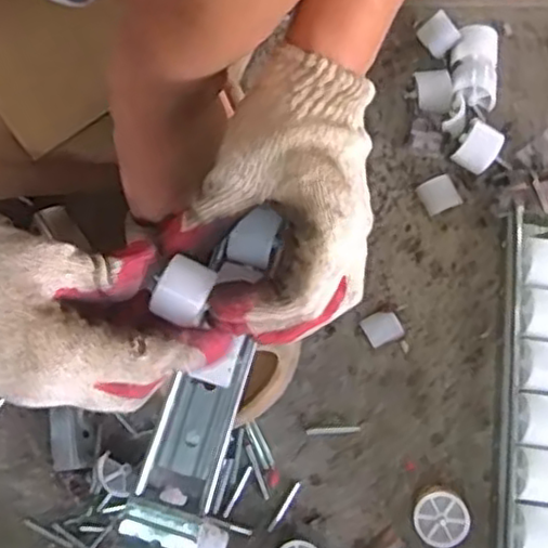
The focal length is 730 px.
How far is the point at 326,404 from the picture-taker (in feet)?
1.677

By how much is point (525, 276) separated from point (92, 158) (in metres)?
0.323

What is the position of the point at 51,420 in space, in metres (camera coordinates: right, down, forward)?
(-0.152, 0.100, 0.492)

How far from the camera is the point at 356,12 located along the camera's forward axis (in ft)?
1.159

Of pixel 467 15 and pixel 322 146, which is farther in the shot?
pixel 467 15

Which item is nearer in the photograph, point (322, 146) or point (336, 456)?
point (322, 146)

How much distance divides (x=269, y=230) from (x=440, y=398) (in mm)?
186

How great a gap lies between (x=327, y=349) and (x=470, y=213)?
0.492ft

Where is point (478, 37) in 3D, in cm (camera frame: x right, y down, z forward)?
(15.3, -17.8, 55.6)

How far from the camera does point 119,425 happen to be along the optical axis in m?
0.496

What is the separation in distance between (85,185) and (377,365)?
0.253 metres

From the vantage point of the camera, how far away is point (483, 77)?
553 mm

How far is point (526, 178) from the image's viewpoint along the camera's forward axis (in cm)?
54.3

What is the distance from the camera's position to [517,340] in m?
0.491

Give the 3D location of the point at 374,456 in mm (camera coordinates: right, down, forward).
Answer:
(69, 127, 501)

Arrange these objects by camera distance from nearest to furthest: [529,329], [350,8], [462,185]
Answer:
[350,8], [529,329], [462,185]

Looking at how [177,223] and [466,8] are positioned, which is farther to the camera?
[466,8]

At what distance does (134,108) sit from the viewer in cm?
43.4

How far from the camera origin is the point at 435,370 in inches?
20.23

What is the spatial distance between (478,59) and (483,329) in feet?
0.671

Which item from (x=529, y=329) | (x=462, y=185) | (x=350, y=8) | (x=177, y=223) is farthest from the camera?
(x=462, y=185)

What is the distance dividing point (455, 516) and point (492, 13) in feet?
1.267

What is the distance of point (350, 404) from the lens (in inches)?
20.16
